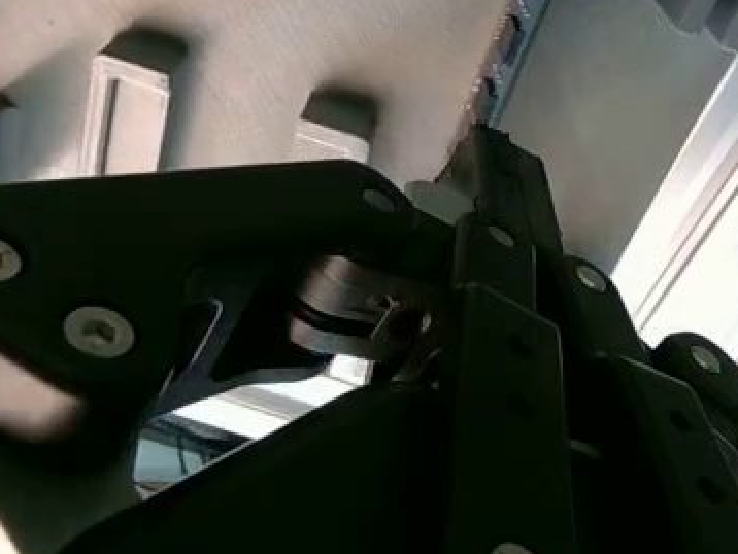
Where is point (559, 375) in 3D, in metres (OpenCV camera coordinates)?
(0.022, 0.012, 0.094)

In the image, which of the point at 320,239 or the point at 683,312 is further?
the point at 683,312

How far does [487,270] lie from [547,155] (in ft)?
0.309

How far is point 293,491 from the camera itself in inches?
2.94

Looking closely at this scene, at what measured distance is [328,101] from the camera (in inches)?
7.75

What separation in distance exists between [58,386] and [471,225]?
68mm

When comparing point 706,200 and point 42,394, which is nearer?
point 42,394

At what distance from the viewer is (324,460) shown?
79mm

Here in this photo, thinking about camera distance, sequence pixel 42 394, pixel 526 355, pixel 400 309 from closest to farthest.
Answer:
pixel 42 394 < pixel 526 355 < pixel 400 309

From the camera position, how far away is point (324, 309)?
4.59 inches

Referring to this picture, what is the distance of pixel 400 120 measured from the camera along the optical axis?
7.79 inches

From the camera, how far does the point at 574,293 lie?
12.0cm

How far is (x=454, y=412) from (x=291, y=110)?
13.2 centimetres

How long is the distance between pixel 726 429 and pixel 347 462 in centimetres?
6.0

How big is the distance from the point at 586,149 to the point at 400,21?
0.180 ft

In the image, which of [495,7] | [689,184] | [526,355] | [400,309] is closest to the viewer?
[526,355]

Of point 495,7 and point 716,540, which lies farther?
point 495,7

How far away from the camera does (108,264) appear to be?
0.288ft

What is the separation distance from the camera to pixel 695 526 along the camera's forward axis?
78 mm

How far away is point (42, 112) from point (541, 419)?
16.7 cm

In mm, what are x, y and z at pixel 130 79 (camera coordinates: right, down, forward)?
(-54, -45, 188)

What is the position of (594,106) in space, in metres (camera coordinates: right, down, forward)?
(0.054, -0.041, 0.190)

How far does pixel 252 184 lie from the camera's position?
0.113 m
